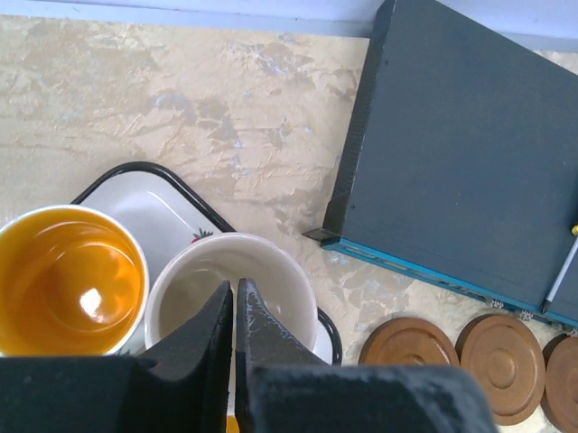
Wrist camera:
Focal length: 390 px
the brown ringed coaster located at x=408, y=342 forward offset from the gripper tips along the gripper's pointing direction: 84 mm
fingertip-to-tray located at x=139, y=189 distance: 212 mm
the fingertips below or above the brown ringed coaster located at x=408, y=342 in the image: above
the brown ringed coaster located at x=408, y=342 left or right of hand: right
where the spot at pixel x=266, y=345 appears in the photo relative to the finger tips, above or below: below
